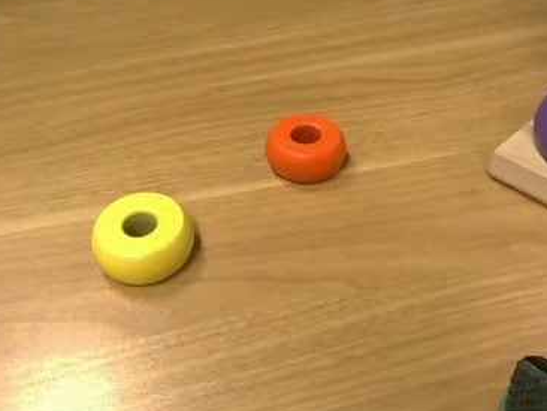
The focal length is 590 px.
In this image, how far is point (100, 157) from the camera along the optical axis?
340mm

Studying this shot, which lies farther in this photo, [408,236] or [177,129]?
[177,129]

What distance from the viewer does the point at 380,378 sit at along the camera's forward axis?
0.236 metres

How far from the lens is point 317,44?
1.405ft

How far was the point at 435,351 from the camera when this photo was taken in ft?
0.801

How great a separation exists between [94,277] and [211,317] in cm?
6.2

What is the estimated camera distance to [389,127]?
35.3 centimetres

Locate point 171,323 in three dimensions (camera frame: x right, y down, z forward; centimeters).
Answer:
(-4.5, 5.2, 25.5)

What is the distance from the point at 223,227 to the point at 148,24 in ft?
0.782

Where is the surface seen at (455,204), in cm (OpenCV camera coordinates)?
(9.2, -0.1, 30.6)

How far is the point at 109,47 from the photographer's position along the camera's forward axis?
0.438m

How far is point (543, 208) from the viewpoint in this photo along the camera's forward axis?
0.995ft

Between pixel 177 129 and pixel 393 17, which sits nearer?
pixel 177 129

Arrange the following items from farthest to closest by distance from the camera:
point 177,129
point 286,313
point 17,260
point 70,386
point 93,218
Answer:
point 177,129 > point 93,218 > point 17,260 > point 286,313 > point 70,386

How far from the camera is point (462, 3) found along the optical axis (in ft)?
1.535

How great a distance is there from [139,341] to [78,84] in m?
0.222

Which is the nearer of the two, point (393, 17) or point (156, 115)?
point (156, 115)

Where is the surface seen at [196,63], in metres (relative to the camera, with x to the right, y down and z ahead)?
(-0.056, -0.102, 0.415)

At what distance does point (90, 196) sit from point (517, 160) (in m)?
0.225

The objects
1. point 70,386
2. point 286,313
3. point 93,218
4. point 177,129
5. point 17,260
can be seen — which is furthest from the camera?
point 177,129

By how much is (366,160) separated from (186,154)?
4.08 inches

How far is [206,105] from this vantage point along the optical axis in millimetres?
376

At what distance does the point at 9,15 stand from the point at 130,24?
4.58 inches
